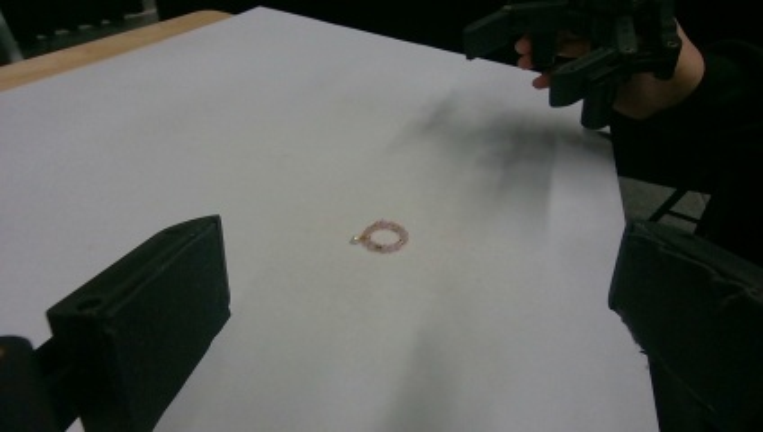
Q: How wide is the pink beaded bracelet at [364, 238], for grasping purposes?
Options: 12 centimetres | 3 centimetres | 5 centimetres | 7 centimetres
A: 3 centimetres
